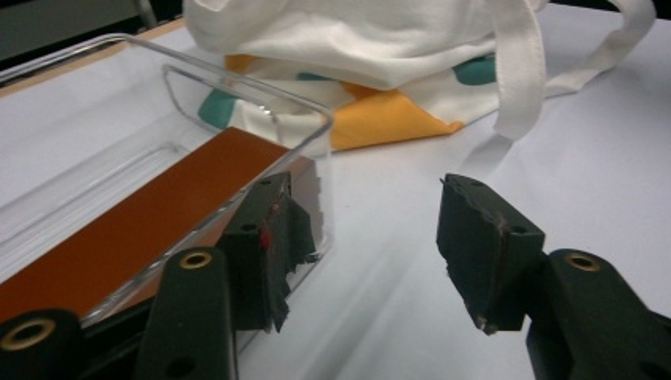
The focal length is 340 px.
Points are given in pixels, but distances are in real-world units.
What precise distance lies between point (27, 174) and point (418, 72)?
0.875ft

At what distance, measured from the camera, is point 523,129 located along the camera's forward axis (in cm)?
20.2

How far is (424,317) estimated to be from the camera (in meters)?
0.156

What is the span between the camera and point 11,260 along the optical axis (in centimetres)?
18.1

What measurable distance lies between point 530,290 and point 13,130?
1.174 ft

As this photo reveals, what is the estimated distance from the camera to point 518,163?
224 mm

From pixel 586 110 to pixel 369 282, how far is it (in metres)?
0.228

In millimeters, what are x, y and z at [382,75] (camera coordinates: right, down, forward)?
(28, -69, 205)

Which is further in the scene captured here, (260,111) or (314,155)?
(260,111)

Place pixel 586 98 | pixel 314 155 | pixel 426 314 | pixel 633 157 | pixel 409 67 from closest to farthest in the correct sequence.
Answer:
pixel 314 155 < pixel 426 314 < pixel 409 67 < pixel 633 157 < pixel 586 98

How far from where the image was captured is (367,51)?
7.99 inches

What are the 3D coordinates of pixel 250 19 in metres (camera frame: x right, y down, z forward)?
(-0.049, -0.098, 0.197)

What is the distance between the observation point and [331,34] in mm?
204

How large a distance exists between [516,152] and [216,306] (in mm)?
231

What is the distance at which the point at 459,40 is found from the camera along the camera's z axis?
0.731ft

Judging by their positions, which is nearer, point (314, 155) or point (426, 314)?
point (314, 155)

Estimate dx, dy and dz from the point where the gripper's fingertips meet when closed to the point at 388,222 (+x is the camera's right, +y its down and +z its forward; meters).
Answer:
(0.020, 0.016, 0.082)

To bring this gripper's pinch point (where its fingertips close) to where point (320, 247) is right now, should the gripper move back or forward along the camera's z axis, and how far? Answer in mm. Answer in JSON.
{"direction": "forward", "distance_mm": 61}

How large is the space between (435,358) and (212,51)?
21.4 cm

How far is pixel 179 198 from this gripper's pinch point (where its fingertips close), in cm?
6.9

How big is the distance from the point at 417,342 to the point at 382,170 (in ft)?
0.354

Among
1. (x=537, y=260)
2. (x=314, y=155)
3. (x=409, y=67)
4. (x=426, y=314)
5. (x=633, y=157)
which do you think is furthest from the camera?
(x=633, y=157)

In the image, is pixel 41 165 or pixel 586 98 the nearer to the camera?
pixel 41 165

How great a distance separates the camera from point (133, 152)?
0.797 ft

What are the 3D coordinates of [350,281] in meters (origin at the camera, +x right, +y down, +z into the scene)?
(0.007, 0.045, 0.169)

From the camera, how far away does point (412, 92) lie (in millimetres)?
234

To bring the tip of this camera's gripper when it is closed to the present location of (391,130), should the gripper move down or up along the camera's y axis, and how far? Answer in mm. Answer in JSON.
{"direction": "up", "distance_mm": 41}
